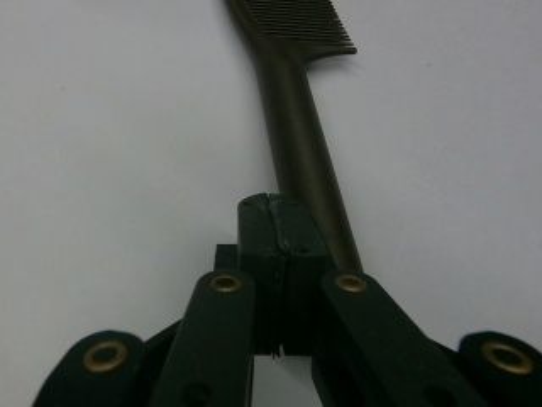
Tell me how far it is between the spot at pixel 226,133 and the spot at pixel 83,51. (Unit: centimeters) 7.0 cm.
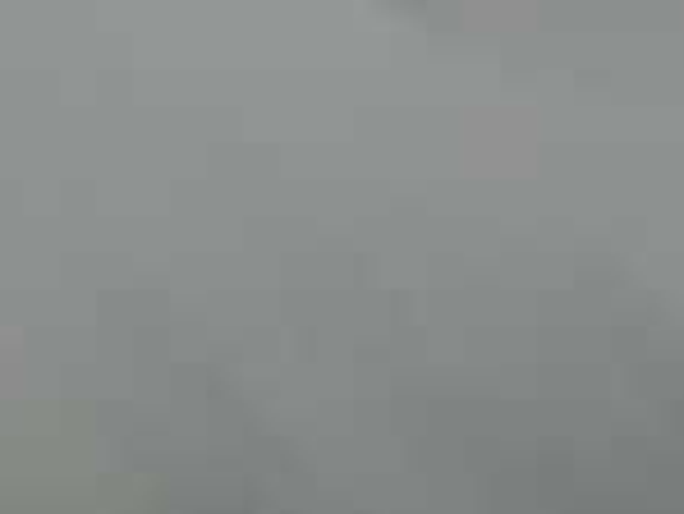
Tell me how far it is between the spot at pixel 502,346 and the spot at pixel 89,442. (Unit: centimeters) 7.8 cm.
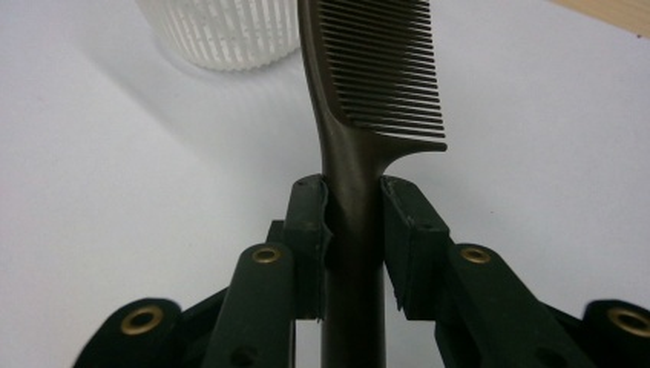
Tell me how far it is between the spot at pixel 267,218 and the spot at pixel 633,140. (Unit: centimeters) 21.2 cm.
